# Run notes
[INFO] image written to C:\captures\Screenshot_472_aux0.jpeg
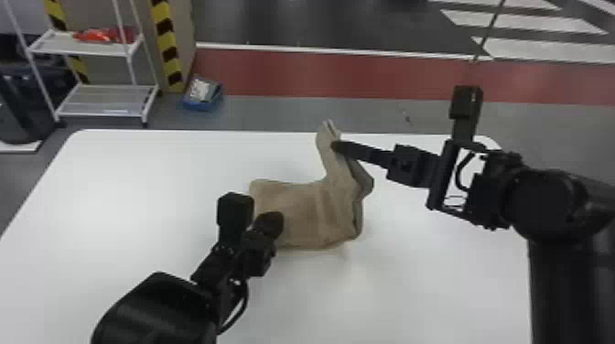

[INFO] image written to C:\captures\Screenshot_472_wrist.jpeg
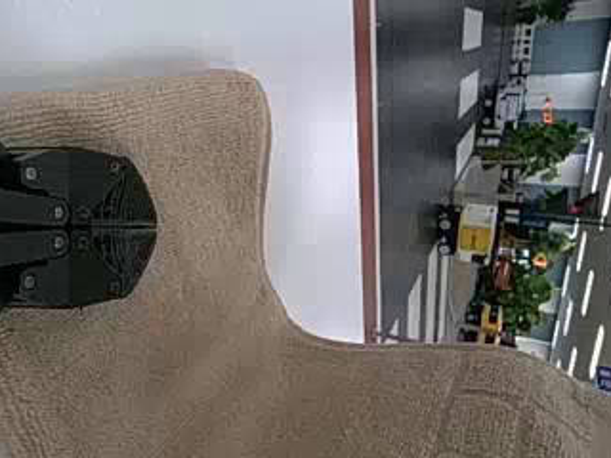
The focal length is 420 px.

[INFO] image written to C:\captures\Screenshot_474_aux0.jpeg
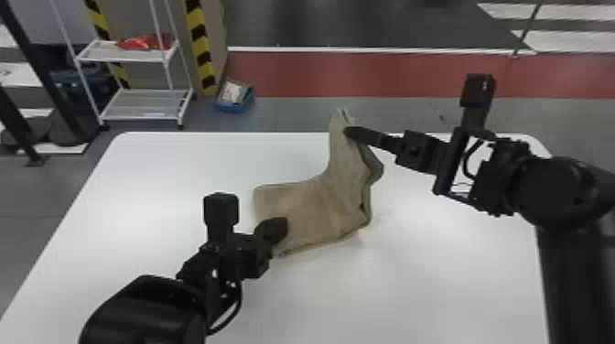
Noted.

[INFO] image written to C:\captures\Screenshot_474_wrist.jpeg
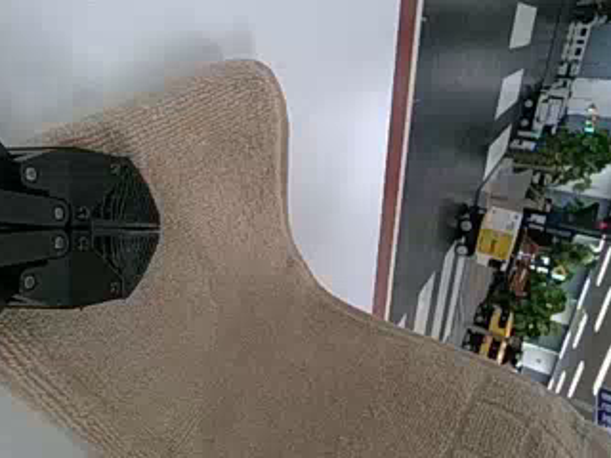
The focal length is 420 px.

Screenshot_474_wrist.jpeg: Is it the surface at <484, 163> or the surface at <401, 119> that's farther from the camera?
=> surface at <484, 163>
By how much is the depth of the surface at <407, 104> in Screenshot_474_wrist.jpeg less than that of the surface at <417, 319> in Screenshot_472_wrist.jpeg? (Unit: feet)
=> 7.2
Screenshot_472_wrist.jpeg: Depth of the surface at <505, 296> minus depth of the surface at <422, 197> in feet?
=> 16.5
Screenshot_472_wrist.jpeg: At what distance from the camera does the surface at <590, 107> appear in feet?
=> 40.2
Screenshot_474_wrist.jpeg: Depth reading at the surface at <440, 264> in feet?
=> 16.8
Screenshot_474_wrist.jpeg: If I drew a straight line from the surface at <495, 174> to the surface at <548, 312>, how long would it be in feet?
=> 14.6
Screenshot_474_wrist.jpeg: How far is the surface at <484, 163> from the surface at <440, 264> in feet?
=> 6.1
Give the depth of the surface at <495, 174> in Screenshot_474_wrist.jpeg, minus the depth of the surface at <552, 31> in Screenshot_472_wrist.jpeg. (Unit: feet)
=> -16.9
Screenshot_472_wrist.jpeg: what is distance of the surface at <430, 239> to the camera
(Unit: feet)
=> 17.3
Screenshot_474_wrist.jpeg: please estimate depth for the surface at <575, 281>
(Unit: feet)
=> 37.9
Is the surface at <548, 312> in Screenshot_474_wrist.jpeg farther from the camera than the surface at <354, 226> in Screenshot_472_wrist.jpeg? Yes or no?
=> yes
